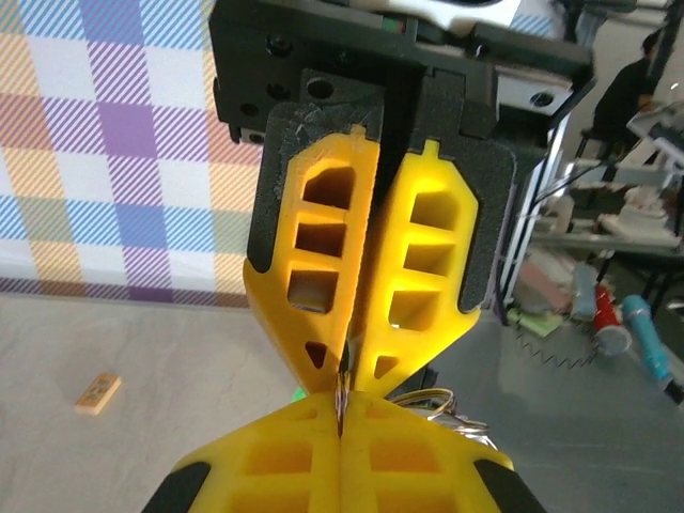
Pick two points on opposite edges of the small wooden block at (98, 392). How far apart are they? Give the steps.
True span ≈ 6.0 cm
Edges: (84, 411), (113, 374)
Apparent span = √((113 − 84)² + (411 − 374)²) = 47 px
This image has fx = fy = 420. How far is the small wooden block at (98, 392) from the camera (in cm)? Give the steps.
Distance from the camera = focal length × true span / apparent span = 420 × 6.0 / 47 = 53.6 cm
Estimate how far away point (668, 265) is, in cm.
154.8
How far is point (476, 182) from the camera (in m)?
0.095
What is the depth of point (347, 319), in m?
0.093
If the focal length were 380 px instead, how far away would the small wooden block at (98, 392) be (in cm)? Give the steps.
Distance from the camera = focal length × true span / apparent span = 380 × 6.0 / 47 = 48.5 cm
